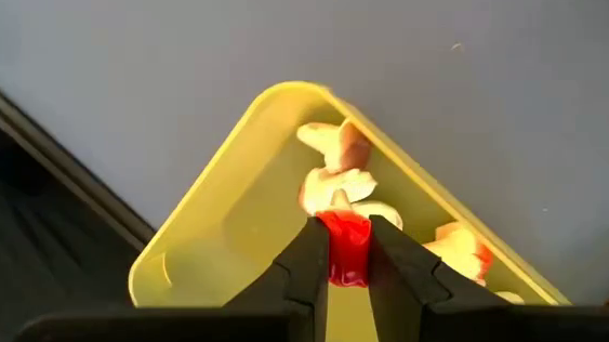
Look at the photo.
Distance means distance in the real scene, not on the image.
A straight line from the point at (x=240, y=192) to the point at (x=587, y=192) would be 17 centimetres long.
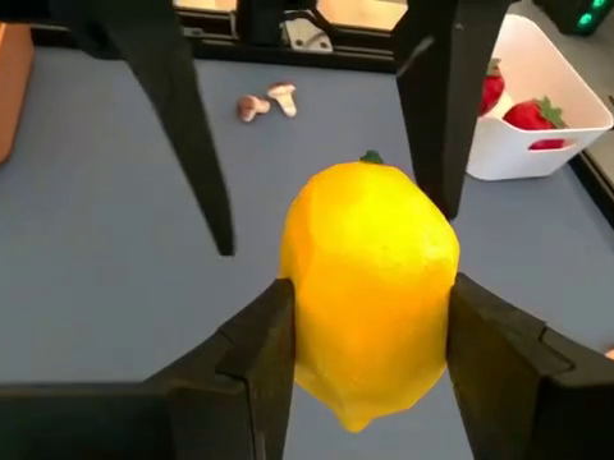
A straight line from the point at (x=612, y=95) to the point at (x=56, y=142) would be 306 centimetres long.
